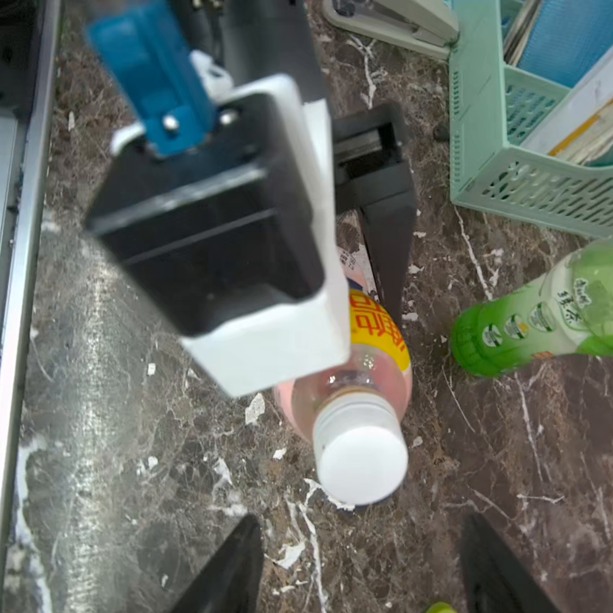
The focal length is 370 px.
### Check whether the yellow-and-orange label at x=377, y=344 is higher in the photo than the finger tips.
yes

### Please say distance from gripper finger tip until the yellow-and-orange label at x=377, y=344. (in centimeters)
6.9 cm

